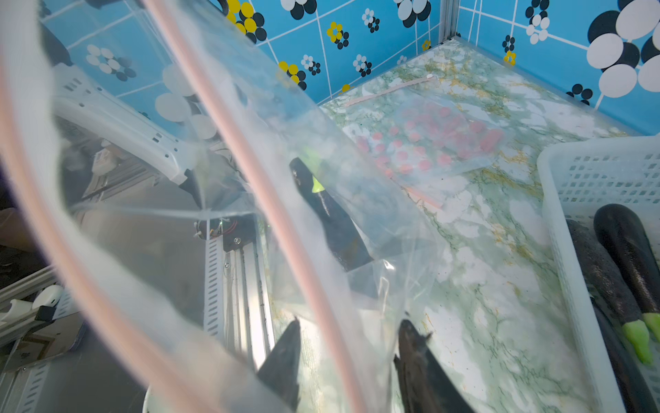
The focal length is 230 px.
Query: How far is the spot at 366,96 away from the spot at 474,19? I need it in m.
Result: 0.353m
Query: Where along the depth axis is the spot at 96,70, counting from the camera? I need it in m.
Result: 0.536m
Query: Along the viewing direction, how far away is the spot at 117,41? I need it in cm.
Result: 51.5cm
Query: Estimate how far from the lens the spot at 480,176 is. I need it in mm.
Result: 441mm
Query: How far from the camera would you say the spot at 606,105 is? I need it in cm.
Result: 44.3cm
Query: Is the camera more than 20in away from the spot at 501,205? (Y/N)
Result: N
